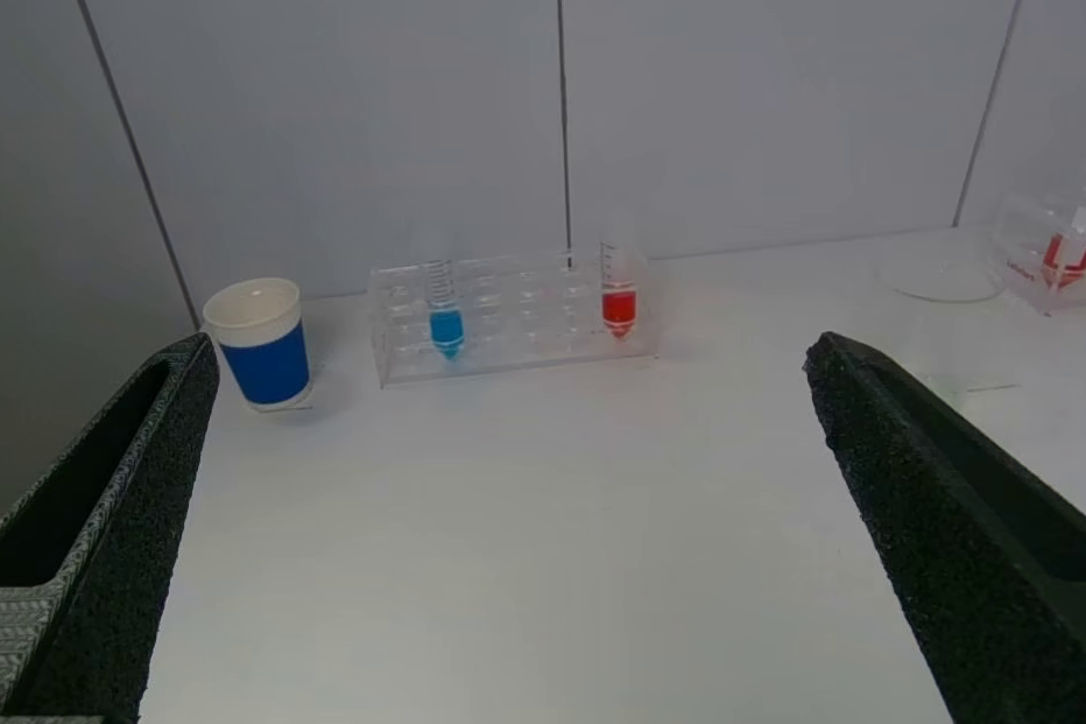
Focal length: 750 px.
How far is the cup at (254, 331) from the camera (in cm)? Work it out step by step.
Physical size: about 11.3 cm
Edges: (248, 279), (265, 410)
Apparent size = sqrt((265 - 248)^2 + (410 - 279)^2) = 132 px
Depth = focal length * physical size / apparent size = 750 * 11.3 / 132 = 64.2 cm
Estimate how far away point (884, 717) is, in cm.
37.0
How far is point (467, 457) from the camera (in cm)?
56.5
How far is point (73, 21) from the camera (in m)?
0.658
